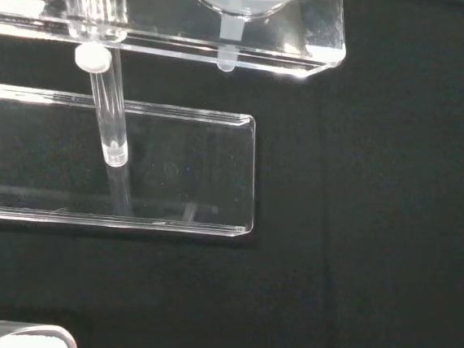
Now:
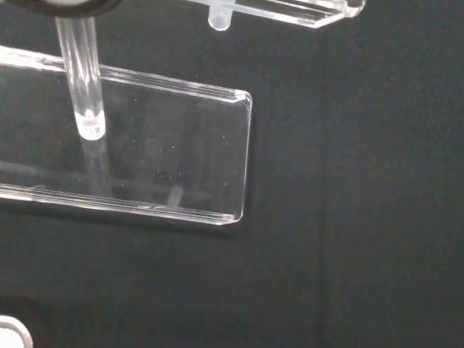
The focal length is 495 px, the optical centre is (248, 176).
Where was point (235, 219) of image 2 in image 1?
[246, 230]
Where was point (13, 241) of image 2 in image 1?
[53, 259]
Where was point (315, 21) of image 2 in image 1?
[306, 71]
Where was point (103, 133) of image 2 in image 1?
[126, 160]
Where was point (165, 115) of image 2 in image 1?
[179, 140]
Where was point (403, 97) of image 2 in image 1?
[393, 110]
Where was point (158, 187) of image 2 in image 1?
[177, 205]
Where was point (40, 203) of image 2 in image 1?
[73, 225]
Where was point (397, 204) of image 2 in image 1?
[392, 209]
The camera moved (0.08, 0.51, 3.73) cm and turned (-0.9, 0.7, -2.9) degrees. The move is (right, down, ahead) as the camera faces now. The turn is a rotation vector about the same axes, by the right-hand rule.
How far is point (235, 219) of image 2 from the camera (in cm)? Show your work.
In image 1: (246, 230)
Lens distortion: small
Corrected for the turn = (246, 230) rotated by (0.9, -0.7, 2.9) degrees = (237, 222)
Shift in y = 222 − 219 = 3 px, too small to triangulate
Depth by eye ≈ 31.4 cm
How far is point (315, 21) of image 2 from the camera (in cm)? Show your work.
In image 1: (306, 71)
Lens distortion: small
Corrected for the turn = (306, 71) rotated by (0.9, -0.7, 2.9) degrees = (306, 66)
Shift in y = 66 − 21 = 45 px
Pixels from centre = 66 − 176 = -110 px
Depth = (focal length × move down − pixels from centre × move ahead) ÷ shift = (495 × 0.51 − (-110) × 3.73) ÷ 45 = (252.45 − (-410.3)) ÷ 45 = 662.75 ÷ 45 = 14.7 cm
